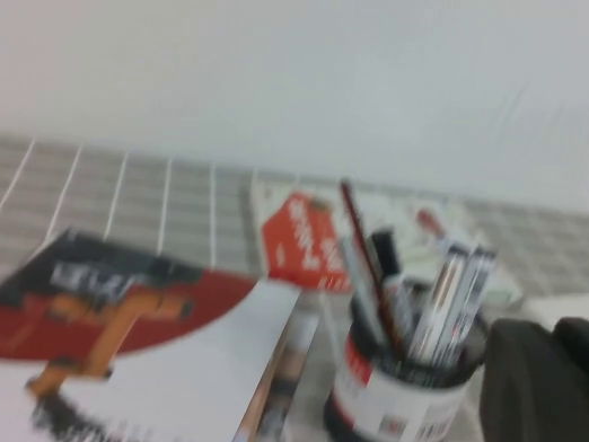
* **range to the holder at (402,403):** 41.3 cm
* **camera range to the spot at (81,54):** 70.7 cm
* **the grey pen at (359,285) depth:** 44.3 cm
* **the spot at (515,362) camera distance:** 10.1 cm
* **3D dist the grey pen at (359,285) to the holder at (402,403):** 7.7 cm
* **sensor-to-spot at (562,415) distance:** 8.0 cm
